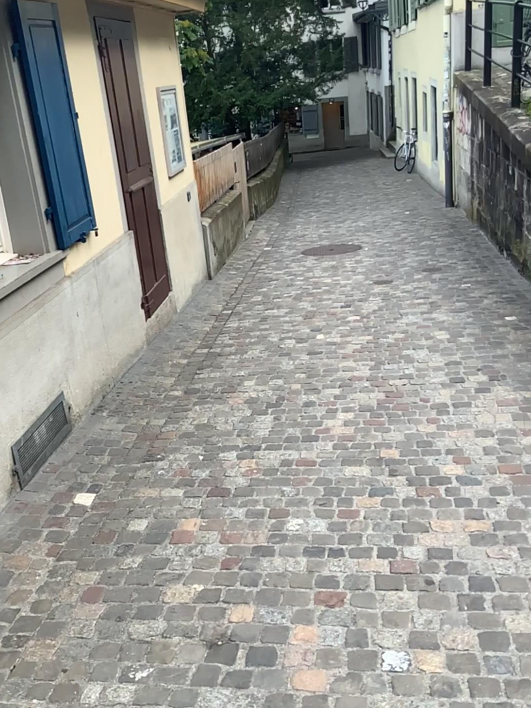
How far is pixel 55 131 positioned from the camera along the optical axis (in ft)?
14.3

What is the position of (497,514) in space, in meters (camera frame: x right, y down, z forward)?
(0.89, 0.62, 3.07)

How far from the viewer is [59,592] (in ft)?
9.18

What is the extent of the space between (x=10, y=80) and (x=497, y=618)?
3276mm

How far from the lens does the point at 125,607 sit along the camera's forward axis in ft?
8.81

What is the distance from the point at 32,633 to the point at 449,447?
2036 millimetres

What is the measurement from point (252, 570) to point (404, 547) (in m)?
0.56

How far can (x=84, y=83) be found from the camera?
4.87m

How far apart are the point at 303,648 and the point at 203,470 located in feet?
4.67

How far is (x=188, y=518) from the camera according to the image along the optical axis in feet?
10.7

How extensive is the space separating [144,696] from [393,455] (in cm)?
180

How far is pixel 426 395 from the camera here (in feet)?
14.3

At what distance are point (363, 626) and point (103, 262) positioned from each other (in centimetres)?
315

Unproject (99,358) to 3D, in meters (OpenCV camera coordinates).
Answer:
(-1.01, 0.03, 4.78)

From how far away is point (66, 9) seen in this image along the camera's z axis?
4.58 m

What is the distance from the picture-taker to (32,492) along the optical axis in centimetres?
359

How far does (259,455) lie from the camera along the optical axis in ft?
12.6

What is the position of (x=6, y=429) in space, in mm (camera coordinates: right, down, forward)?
(-1164, 339, 3513)
